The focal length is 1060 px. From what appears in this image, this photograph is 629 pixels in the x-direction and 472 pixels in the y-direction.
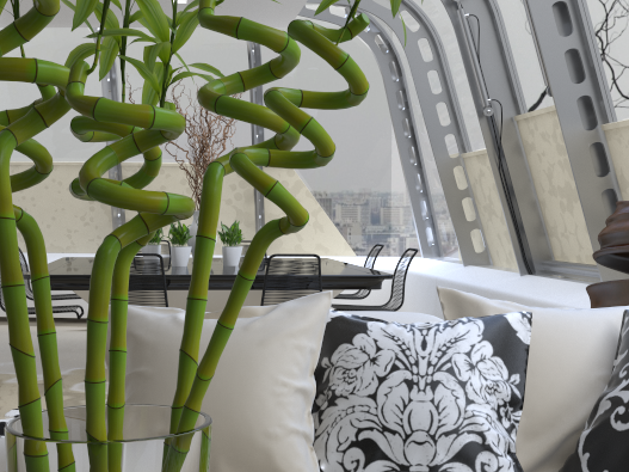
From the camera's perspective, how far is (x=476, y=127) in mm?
9034

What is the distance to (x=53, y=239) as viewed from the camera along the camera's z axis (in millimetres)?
11864

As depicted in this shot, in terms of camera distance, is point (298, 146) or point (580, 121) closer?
point (580, 121)

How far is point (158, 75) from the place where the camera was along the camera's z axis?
1.26 meters

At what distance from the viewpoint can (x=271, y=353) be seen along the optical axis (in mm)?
2489

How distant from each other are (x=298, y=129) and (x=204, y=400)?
1563 mm

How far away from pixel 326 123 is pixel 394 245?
1.53 m

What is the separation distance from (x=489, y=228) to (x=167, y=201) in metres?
8.53

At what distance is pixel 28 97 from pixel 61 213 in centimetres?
130

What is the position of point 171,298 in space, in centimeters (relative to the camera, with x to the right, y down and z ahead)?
(-100, 43, 747)

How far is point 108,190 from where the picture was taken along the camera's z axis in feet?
2.96

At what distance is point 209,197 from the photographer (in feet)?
3.61

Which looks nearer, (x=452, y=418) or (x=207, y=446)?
(x=207, y=446)

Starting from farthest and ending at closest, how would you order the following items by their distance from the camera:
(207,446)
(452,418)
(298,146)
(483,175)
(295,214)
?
1. (298,146)
2. (483,175)
3. (452,418)
4. (207,446)
5. (295,214)

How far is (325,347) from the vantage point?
2.65 m

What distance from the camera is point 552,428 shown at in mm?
2613

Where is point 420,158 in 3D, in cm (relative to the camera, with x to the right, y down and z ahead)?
(112, -82, 1114)

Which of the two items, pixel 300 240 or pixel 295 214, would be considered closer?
pixel 295 214

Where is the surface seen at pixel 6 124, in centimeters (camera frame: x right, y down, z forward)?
(-35, -13, 121)

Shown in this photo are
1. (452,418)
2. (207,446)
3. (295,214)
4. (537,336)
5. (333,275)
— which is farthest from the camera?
(333,275)

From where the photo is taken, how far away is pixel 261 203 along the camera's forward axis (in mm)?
11543

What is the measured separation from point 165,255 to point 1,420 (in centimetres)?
448

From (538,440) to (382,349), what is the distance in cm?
46
